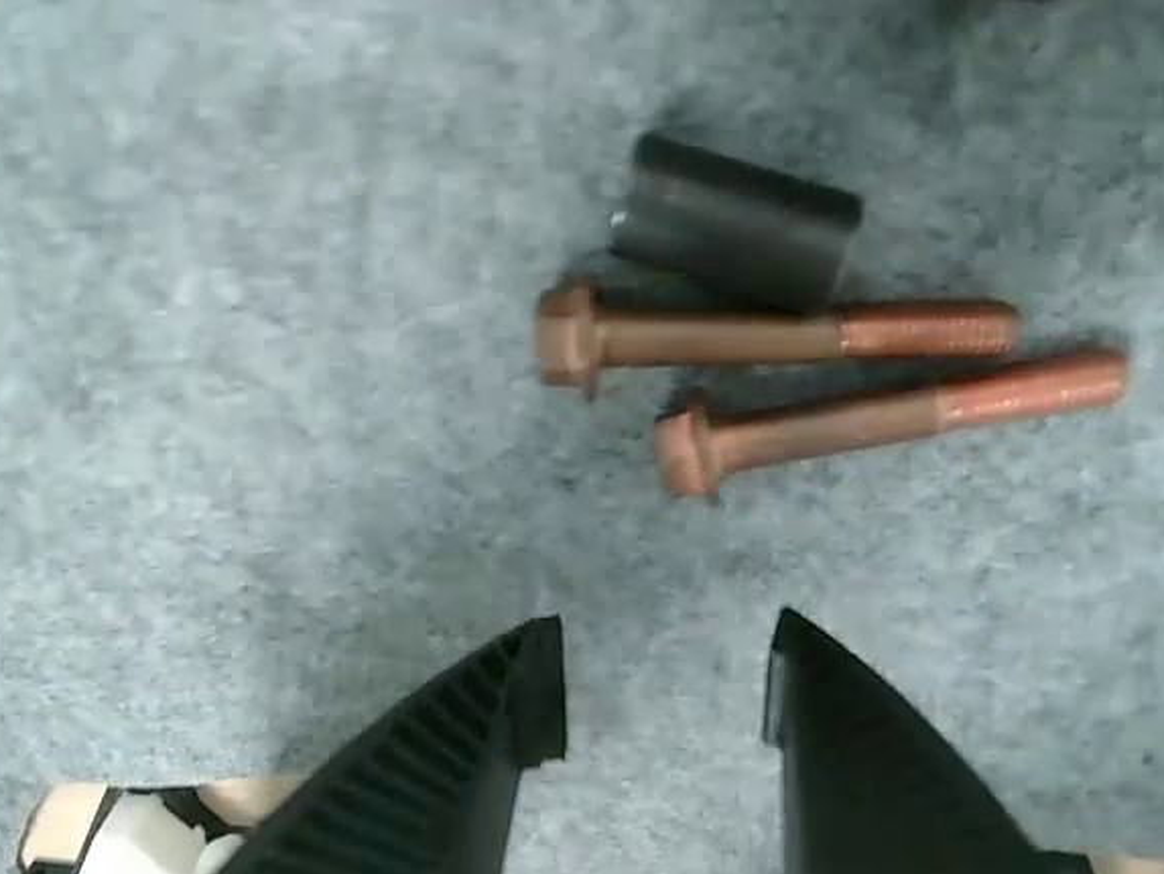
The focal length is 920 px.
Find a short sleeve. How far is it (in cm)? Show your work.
Location: (734, 222)
Opposite edges: (626, 194), (842, 261)
Size in pixels = sqrt((842 - 626)^2 + (261 - 194)^2) = 226 px
Real size ≈ 3.0 cm
Depth = focal length * real size / size in pixels = 920 * 3.0 / 226 = 12.2 cm
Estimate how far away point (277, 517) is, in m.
0.177
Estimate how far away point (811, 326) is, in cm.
12.9
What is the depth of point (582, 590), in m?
0.183
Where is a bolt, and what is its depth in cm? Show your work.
Location: (774, 336)
Opposite edges: (534, 332), (989, 354)
Size in pixels = sqrt((989 - 534)^2 + (354 - 332)^2) = 456 px
Real size ≈ 6.5 cm
Depth = focal length * real size / size in pixels = 920 * 6.5 / 456 = 13.1 cm
